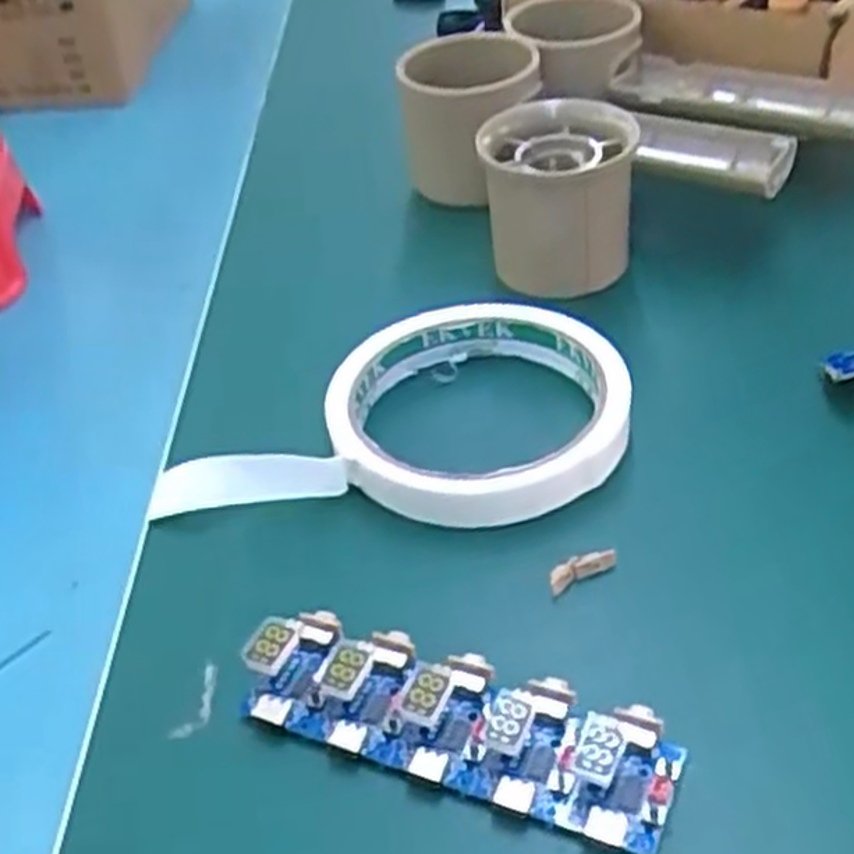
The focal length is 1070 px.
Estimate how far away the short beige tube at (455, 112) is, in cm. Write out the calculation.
Opposite edges: (467, 32), (467, 208)
Physical size ≈ 7.5 cm
Apparent size = 208 − 32 = 176 px
Distance = focal length × physical size ÷ apparent size = 1070 × 7.5 ÷ 176 = 45.6 cm
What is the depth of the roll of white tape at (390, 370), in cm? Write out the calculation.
Opposite edges: (163, 472), (614, 472)
Physical size ≈ 14.5 cm
Apparent size = 614 − 163 = 451 px
Distance = focal length × physical size ÷ apparent size = 1070 × 14.5 ÷ 451 = 34.4 cm
